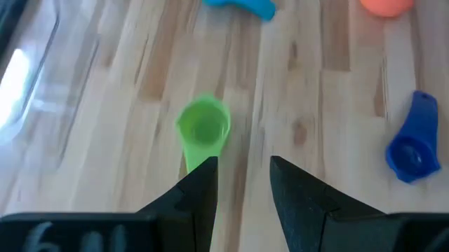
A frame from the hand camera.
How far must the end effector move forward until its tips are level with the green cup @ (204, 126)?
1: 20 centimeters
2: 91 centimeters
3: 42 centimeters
1
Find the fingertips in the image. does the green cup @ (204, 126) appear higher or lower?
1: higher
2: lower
1
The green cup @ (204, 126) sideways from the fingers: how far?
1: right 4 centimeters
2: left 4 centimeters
2
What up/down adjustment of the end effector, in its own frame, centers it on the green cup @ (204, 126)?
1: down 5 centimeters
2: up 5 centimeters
1
